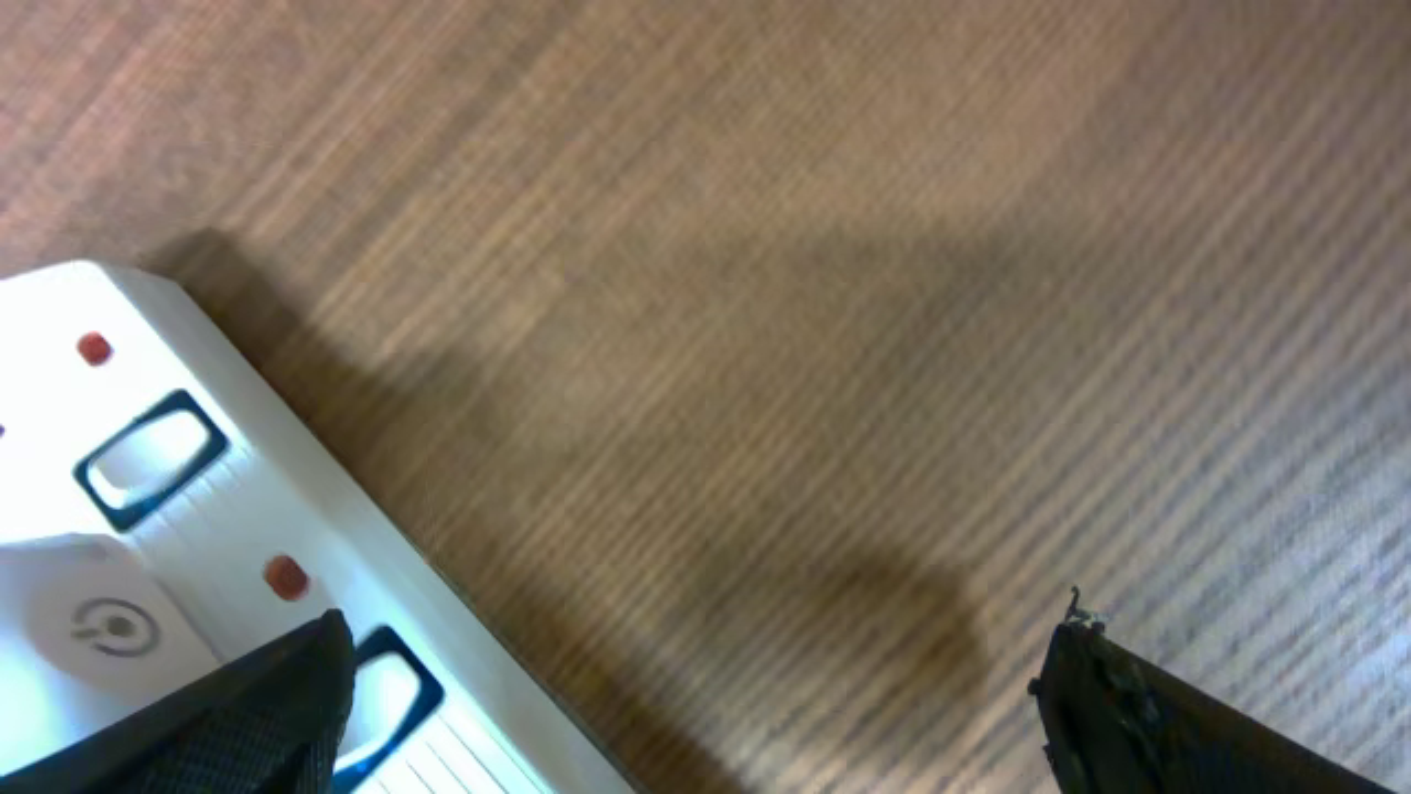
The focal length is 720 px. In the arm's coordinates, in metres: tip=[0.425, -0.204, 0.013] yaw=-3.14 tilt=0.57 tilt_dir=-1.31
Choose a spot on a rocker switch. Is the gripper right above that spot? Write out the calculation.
Rocker switch: at (151, 448)
Where the gripper would land: (722, 621)
Gap right in the picture ≈ -0.089 m
Gap up in the picture ≈ 0.028 m
Picture right, in the arm's axes = (cos(yaw), sin(yaw)) = (cos(-3.14), sin(-3.14)) = (-1.000, -0.002)
Picture up, in the arm's axes = (-sin(yaw), cos(yaw)) = (0.002, -1.000)
Move = gap right · picture right + gap up · picture up = -0.089 · (-1.000, -0.002) + 0.028 · (0.002, -1.000) = (0.089, -0.028) m
New position = tip + move = (0.425, -0.204) + (0.089, -0.028) = (0.514, -0.232) m
Length of the move = √(0.089² + (-0.028)²) = 0.093 m
Lined up (within 0.02 m)? 0.093 ≥ 0.02, so no
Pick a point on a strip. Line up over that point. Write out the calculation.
Strip: at (133, 530)
Where the gripper would land: (722, 621)
Gap right in the picture ≈ -0.090 m
Gap up in the picture ≈ 0.015 m
Picture right, in the arm's axes = (cos(yaw), sin(yaw)) = (cos(-3.14), sin(-3.14)) = (-1.000, -0.002)
Picture up, in the arm's axes = (-sin(yaw), cos(yaw)) = (0.002, -1.000)
Move = gap right · picture right + gap up · picture up = -0.090 · (-1.000, -0.002) + 0.015 · (0.002, -1.000) = (0.090, -0.015) m
New position = tip + move = (0.425, -0.204) + (0.090, -0.015) = (0.515, -0.219) m
Length of the move = √(0.090² + (-0.015)²) = 0.091 m
Lined up before the move (within 0.02 m)? 0.091 ≥ 0.02, so no
